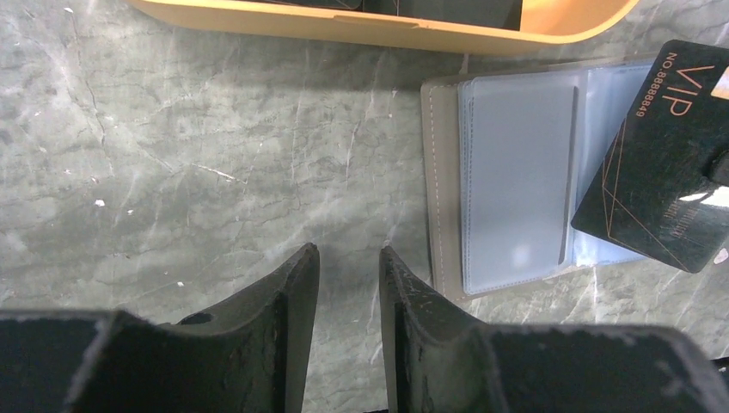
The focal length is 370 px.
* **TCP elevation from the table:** 19 millimeters.
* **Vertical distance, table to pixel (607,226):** 20 millimeters.
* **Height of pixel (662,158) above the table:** 32 millimeters.
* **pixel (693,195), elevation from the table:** 40 millimeters.
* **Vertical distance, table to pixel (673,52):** 32 millimeters.
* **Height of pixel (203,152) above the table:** 0 millimeters.
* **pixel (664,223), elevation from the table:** 34 millimeters.
